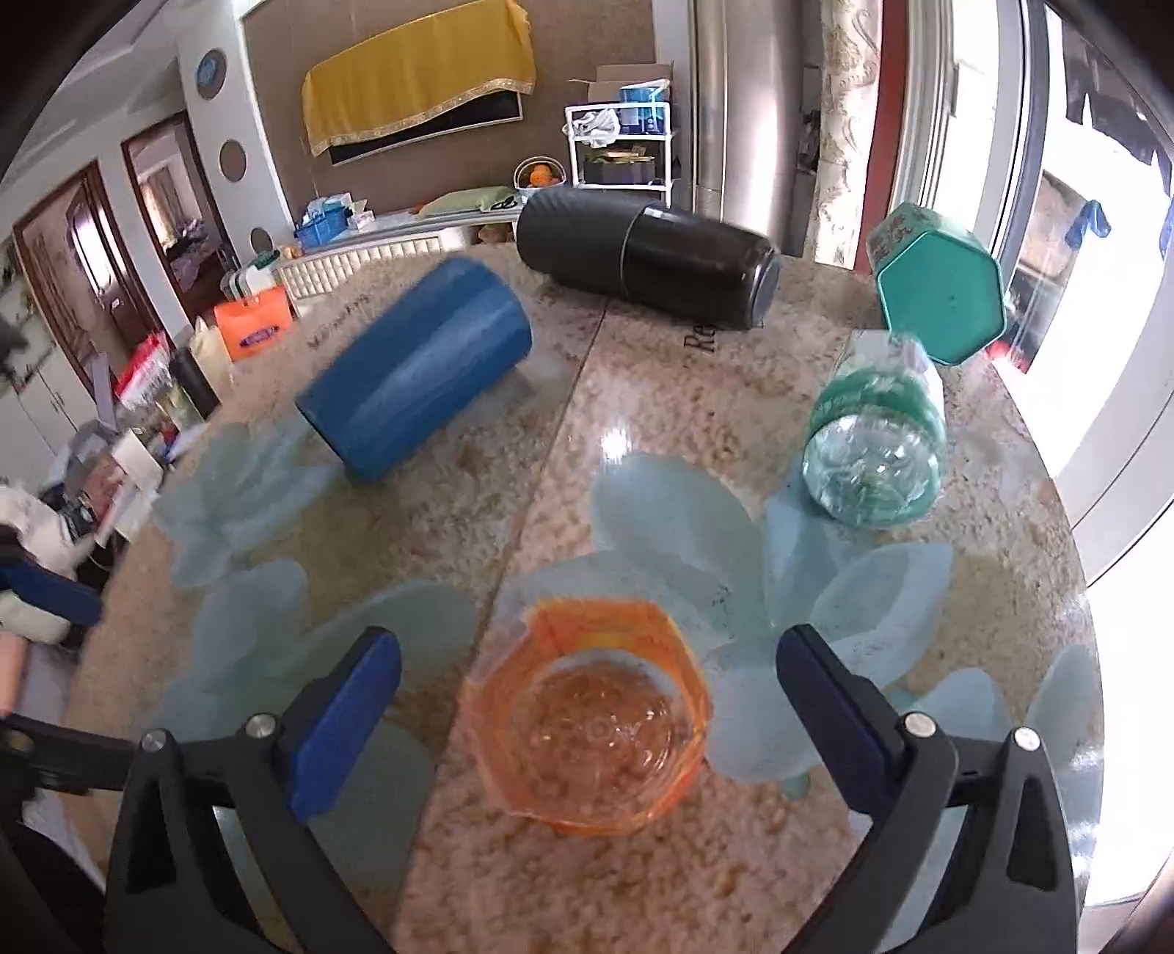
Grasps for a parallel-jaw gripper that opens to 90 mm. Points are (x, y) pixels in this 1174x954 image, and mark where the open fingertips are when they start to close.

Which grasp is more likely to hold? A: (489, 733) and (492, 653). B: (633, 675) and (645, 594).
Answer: B

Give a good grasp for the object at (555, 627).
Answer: [[594, 673], [601, 594]]

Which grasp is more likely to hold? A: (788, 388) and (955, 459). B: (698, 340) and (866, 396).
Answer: A

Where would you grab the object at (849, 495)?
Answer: [[797, 386], [949, 452]]

